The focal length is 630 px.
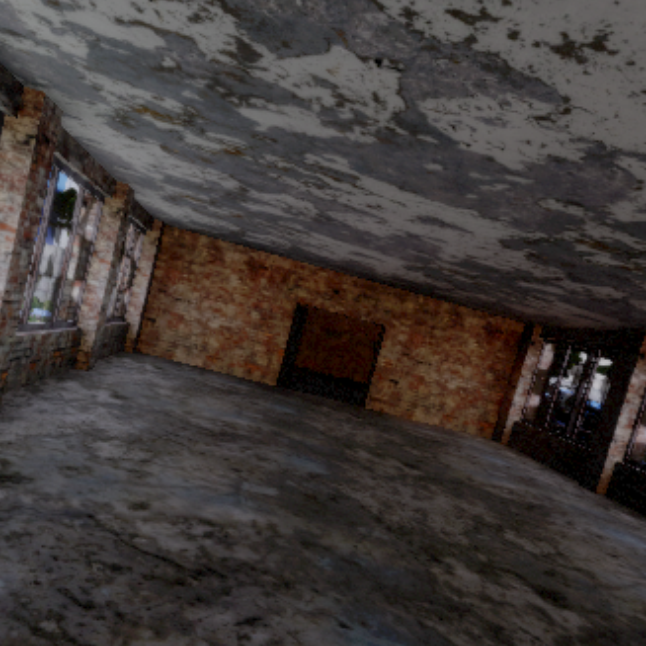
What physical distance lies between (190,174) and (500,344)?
10918 mm

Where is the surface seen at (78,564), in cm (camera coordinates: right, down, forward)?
(-144, 143, 354)

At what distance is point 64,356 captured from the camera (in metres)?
9.78

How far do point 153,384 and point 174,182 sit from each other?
144 inches

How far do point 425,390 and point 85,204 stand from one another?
9.73 m

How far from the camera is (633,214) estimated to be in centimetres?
526

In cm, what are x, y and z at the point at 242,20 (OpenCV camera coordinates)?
(-45, -163, 365)

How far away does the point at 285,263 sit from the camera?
16.2 m

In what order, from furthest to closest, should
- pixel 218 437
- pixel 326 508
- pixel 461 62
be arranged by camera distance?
1. pixel 218 437
2. pixel 326 508
3. pixel 461 62

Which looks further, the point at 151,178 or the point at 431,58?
the point at 151,178

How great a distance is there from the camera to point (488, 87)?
12.1ft

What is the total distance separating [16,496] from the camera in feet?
14.2

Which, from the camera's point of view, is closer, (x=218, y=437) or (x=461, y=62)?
(x=461, y=62)

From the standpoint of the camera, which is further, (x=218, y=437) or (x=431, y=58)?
(x=218, y=437)

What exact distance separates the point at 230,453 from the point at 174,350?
29.3 feet

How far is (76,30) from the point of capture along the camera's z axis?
4.44m

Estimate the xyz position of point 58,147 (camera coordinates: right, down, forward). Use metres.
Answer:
(-3.09, -2.00, 7.53)

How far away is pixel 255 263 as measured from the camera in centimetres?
1607

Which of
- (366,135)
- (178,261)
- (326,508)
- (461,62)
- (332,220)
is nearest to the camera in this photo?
(461,62)

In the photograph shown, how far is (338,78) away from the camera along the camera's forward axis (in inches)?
161

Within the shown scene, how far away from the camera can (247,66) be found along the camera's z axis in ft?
14.0

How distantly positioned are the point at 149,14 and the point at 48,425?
14.0ft

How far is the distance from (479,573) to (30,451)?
13.4 ft
